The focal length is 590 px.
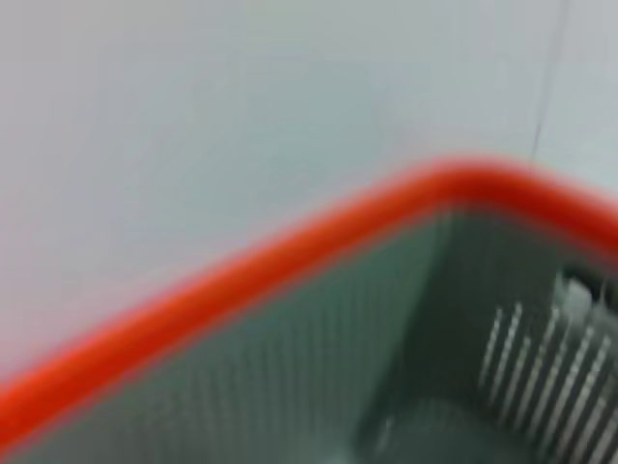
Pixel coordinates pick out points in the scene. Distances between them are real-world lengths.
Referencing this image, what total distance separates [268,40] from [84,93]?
7.3 cm

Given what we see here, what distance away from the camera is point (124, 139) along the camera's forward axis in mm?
207

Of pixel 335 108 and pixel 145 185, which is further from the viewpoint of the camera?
pixel 335 108

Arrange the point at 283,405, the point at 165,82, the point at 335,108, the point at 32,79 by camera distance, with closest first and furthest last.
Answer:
the point at 32,79
the point at 165,82
the point at 335,108
the point at 283,405

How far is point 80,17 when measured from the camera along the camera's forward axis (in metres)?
0.18

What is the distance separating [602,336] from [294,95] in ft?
0.70

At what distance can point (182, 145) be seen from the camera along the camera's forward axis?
0.22 metres

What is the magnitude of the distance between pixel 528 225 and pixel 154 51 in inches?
8.65

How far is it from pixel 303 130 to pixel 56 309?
12.5 centimetres

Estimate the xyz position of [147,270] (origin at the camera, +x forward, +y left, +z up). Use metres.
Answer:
(0.243, 0.064, -0.014)

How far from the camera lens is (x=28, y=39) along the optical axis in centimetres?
17.0

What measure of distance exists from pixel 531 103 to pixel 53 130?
301mm

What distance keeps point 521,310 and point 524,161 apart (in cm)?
12.0

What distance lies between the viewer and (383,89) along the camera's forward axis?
282 mm

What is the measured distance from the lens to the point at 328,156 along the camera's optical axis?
0.28m

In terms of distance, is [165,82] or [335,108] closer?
[165,82]

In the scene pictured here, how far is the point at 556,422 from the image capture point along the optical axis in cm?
37.0

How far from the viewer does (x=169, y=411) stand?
277 mm

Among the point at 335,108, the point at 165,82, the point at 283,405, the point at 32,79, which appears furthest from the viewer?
the point at 283,405

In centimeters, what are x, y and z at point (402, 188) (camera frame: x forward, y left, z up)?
(31.5, -5.3, 2.6)

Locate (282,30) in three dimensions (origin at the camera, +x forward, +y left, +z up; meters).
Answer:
(0.226, 0.008, 0.079)

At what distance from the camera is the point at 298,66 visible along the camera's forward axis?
0.791 ft

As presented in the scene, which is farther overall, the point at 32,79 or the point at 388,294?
the point at 388,294
